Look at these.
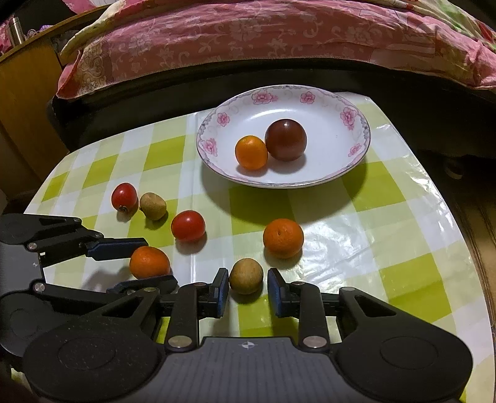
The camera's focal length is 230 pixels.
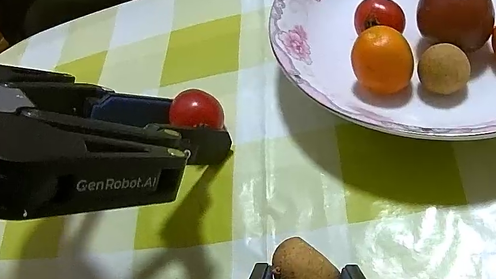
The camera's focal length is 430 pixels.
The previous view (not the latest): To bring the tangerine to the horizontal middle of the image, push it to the right.
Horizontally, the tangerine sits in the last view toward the right.
